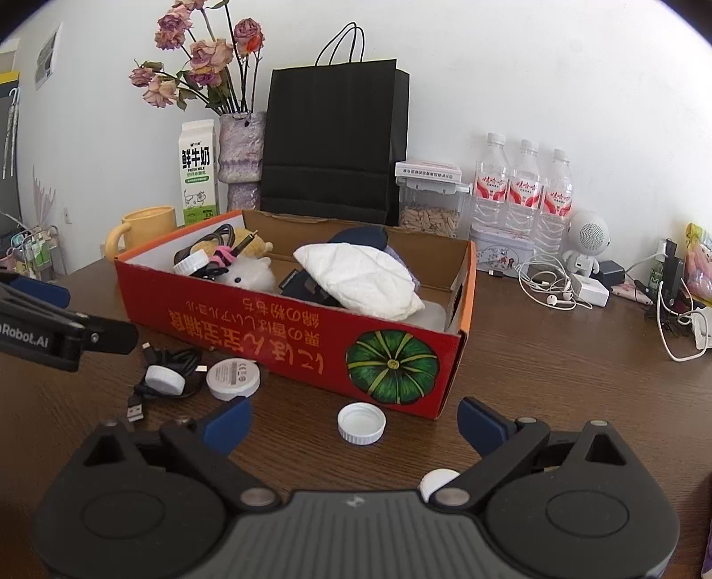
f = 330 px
Pushing the bottle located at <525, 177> to the white cap located at <362, 423> moves it, in depth from the camera, closer
the bottle is the destination; in depth from the camera, the orange-rimmed cardboard box located at <401, 366> goes farther
To place the bottle at the white cap located at <362, 423>, the robot would have to move it horizontally to the left in the image.
the on-screen vertical direction for getting the orange-rimmed cardboard box located at <401, 366> to the bottle is up
Horizontal move in the image needed to bring the bottle to the orange-rimmed cardboard box located at <401, 366>: left.
